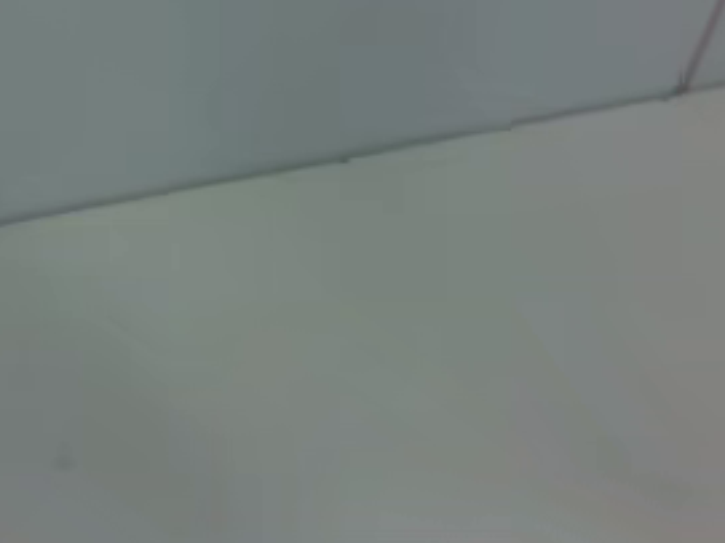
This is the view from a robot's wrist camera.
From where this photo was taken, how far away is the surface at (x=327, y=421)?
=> 35.7 centimeters
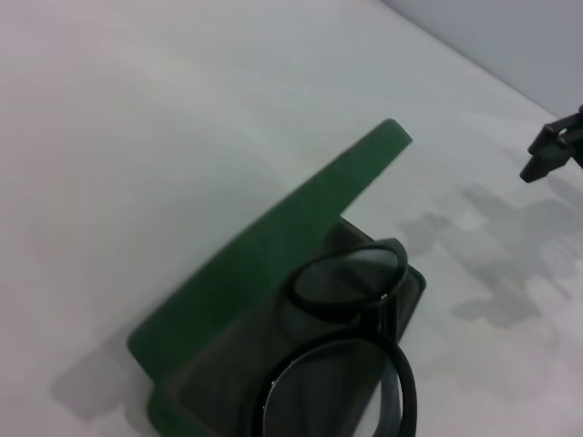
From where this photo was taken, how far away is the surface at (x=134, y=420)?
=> 18.6 centimeters
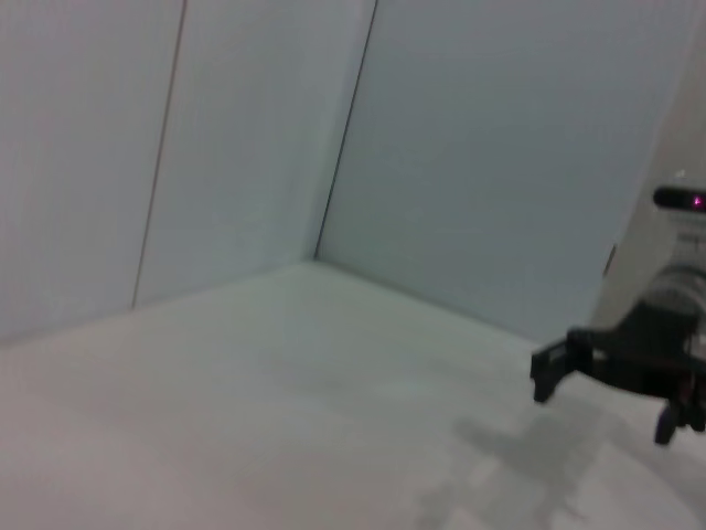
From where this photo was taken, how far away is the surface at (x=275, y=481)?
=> 45.0 centimeters
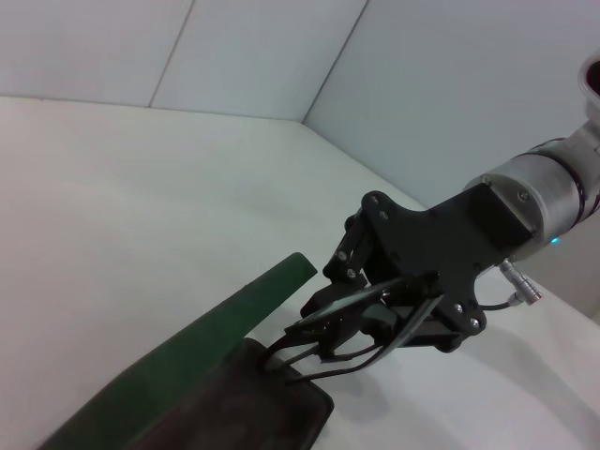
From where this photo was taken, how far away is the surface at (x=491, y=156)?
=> 84.6 centimeters
